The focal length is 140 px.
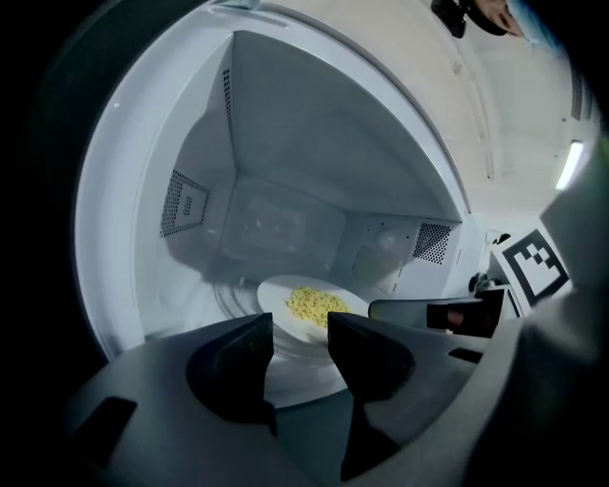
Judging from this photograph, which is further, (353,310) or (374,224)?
(374,224)

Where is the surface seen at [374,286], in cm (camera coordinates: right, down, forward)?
(13.6, 8.5, 25.5)

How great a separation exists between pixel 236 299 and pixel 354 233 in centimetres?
28.8

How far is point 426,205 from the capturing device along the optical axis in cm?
15.3

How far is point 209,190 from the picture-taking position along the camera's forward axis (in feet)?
0.627

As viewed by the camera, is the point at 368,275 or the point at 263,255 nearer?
the point at 368,275

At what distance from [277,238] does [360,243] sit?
7.46 inches

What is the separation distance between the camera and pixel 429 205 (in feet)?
0.488

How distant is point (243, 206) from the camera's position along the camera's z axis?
0.281 metres

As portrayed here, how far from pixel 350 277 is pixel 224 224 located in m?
0.297

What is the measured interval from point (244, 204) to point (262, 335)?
26.5cm

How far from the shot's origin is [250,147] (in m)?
0.143

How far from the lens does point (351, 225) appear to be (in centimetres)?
35.2

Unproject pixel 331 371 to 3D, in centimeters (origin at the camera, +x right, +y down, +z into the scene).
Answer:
(2.4, 11.3, 10.0)

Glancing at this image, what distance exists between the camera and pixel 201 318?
104 millimetres

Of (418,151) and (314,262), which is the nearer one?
(418,151)

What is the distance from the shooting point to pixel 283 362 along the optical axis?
0.328 ft
